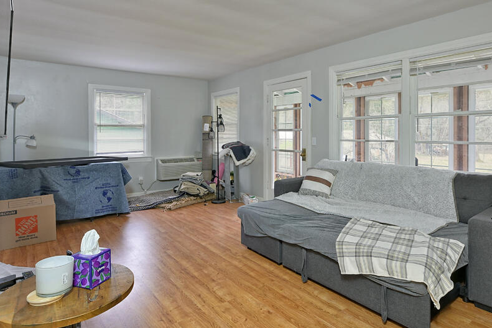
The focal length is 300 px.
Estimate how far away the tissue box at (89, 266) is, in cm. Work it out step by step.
Endpoints: (109, 248), (74, 286)
Actual size ≈ 22.7 cm
Apparent size = sqrt((109 - 74)^2 + (286 - 248)^2) = 52 px
Depth = focal length * actual size / apparent size = 300 * 22.7 / 52 = 131.0 cm
